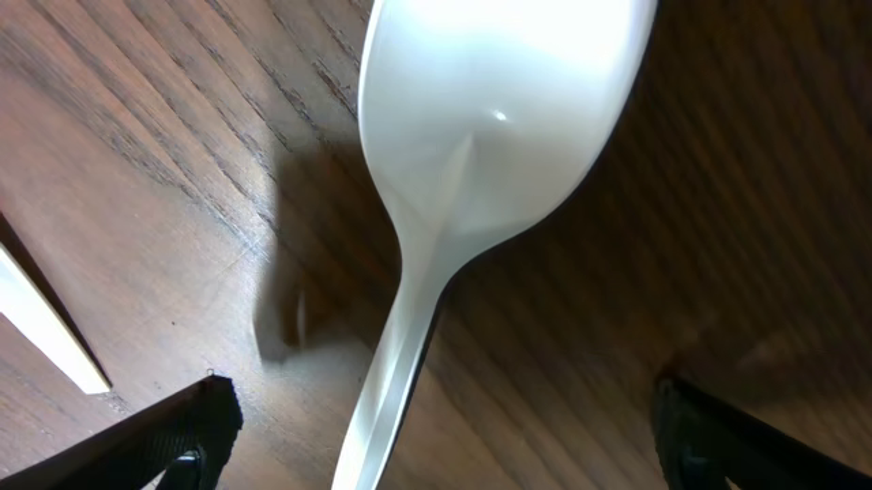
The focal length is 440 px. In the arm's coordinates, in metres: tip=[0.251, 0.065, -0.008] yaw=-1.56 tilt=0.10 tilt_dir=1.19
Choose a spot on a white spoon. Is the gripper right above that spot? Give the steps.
White spoon: at (497, 76)
Where the gripper would land: (439, 380)
Error right in the picture ~ 0.009 m
Error up in the picture ~ 0.066 m
Picture right, in the arm's axes = (cos(yaw), sin(yaw)) = (cos(-1.56), sin(-1.56)) = (0.011, -1.000)
Picture up, in the arm's axes = (-sin(yaw), cos(yaw)) = (1.000, 0.011)
Move = error right * picture right + error up * picture up = 0.009 * (0.011, -1.000) + 0.066 * (1.000, 0.011) = (0.066, -0.008) m
New position = tip + move = (0.251, 0.065) + (0.066, -0.008) = (0.317, 0.057) m
Length of the move = sqrt(0.066**2 + (-0.008)**2) = 0.066 m
Lined up (within 0.02 m)? 0.066 >= 0.02, so no
